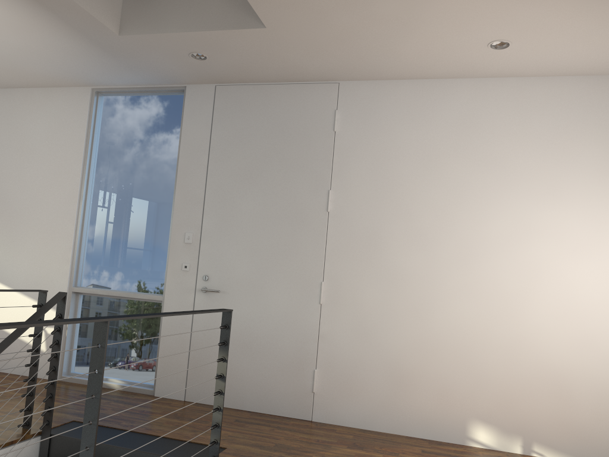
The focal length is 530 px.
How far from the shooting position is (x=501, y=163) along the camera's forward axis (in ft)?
10.4

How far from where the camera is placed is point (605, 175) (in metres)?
3.00

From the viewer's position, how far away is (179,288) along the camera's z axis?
3.64 m

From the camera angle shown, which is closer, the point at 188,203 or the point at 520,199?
the point at 520,199

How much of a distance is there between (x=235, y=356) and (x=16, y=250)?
1955mm

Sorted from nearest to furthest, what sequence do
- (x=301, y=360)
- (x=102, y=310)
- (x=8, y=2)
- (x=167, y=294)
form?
(x=8, y=2)
(x=301, y=360)
(x=167, y=294)
(x=102, y=310)

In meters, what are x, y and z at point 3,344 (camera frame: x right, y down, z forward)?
(-1.36, 0.46, 2.38)

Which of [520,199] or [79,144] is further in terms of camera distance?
[79,144]

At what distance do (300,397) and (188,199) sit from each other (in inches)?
61.0

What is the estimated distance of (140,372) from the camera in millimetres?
3767

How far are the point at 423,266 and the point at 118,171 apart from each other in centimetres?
234

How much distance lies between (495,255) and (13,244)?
349 centimetres

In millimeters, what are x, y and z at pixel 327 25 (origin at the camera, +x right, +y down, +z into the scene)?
(122, -1126, 2744)

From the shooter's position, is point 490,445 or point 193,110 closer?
point 490,445

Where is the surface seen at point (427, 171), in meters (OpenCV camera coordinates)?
(0.76, -0.44, 3.27)

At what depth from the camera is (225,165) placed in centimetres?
363

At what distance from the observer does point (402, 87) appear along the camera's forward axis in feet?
11.0

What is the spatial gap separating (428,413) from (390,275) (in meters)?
0.84

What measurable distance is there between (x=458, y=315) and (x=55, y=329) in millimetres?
2237

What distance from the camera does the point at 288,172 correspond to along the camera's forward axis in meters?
3.51

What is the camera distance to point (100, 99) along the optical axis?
404cm

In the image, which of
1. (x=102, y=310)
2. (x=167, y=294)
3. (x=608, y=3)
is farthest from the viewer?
(x=102, y=310)

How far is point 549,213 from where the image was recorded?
306cm
